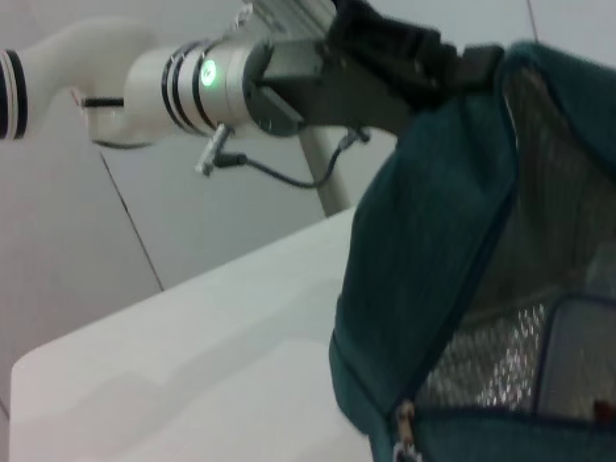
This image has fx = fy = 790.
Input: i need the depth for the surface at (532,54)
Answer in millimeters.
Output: About 292 millimeters
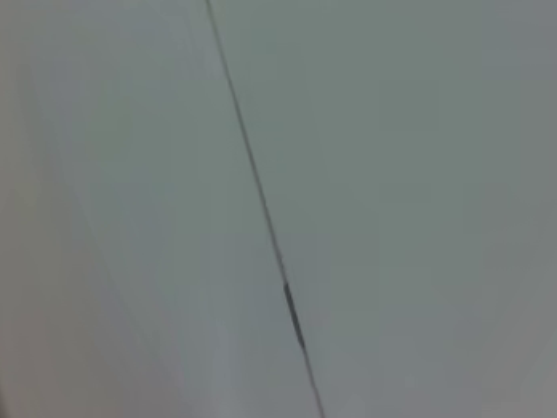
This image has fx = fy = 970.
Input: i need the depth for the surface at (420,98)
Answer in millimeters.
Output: About 465 millimeters
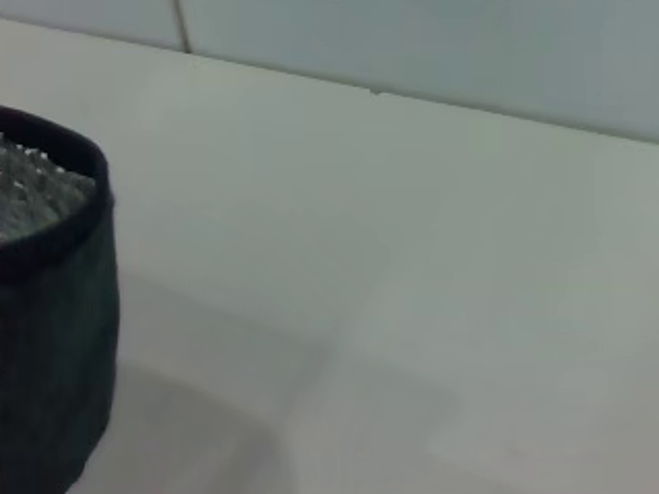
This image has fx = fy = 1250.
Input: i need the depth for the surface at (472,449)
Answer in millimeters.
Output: About 265 millimeters
